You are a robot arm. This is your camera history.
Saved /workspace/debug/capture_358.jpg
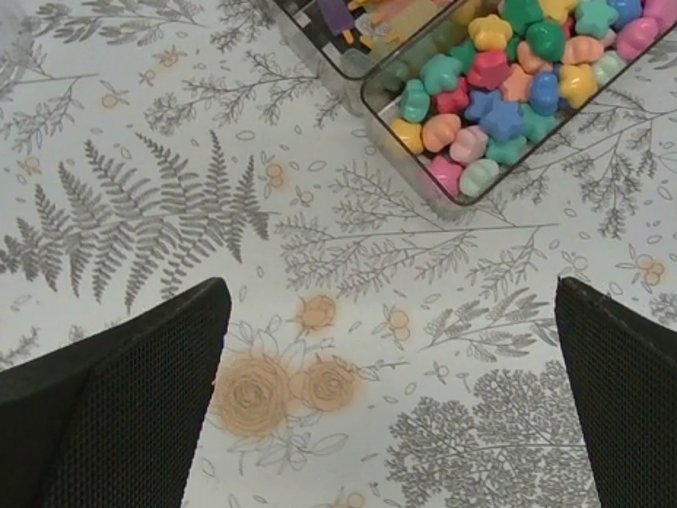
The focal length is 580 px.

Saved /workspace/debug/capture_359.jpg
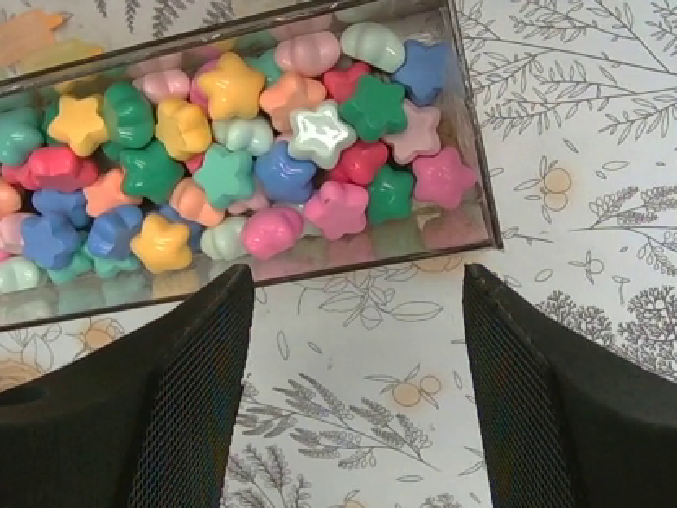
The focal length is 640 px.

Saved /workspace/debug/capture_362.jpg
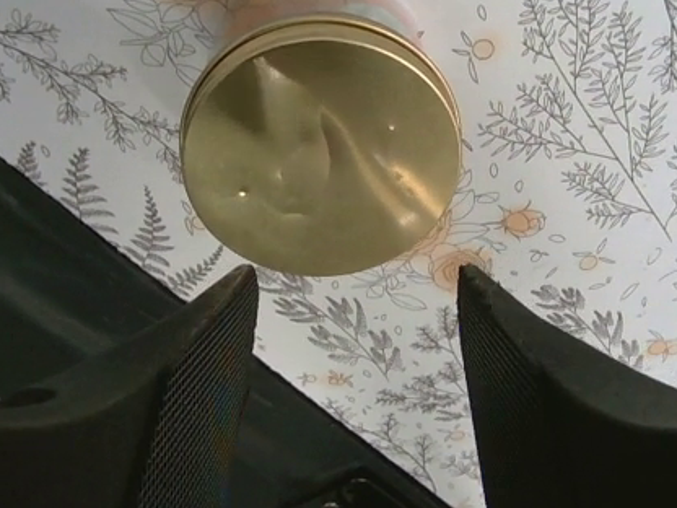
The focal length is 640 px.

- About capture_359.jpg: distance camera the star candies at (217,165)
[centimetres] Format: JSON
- {"estimate_cm": 23}
